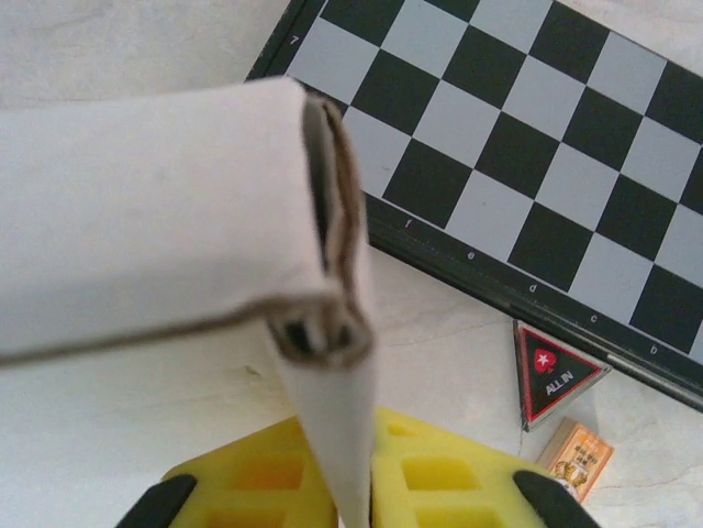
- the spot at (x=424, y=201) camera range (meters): 0.242
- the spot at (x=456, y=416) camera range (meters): 0.273
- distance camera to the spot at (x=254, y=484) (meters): 0.071
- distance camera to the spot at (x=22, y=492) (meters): 0.250
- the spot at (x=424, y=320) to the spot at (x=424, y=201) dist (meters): 0.079
